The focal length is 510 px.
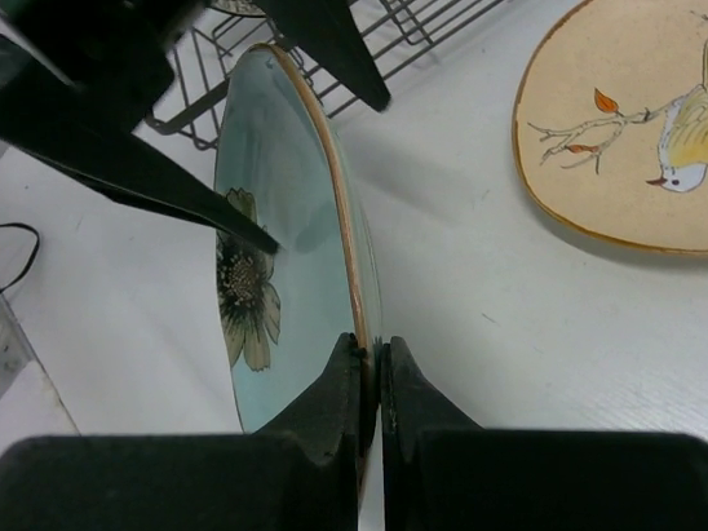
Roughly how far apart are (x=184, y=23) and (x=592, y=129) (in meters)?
0.235

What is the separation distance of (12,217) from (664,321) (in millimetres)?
705

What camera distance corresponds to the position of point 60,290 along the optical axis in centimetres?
53.3

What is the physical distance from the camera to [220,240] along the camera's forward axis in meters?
0.280

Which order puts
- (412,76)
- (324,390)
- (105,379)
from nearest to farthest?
(324,390), (412,76), (105,379)

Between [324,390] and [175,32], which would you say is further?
[175,32]

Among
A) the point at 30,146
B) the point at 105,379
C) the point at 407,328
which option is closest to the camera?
the point at 30,146

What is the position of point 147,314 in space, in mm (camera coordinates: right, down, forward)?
(-180, 43, 451)

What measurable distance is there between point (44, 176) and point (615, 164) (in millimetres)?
642

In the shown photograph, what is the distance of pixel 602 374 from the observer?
0.259 metres

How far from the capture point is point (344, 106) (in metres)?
0.417

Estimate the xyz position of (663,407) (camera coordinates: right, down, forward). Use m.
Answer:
(0.152, 0.070, 0.240)

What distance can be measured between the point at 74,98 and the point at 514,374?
242 millimetres

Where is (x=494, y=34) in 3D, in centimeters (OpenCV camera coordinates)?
(10.6, -17.5, 37.8)

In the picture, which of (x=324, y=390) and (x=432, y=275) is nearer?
(x=324, y=390)

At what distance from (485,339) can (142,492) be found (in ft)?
0.923

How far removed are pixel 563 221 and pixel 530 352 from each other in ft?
0.248

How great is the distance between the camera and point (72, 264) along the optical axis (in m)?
0.538

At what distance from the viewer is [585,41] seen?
12.62 inches

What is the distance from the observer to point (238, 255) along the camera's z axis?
10.37 inches

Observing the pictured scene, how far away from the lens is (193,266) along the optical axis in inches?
17.50

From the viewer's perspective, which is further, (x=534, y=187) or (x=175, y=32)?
(x=534, y=187)

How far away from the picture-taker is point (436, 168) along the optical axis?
0.359 metres
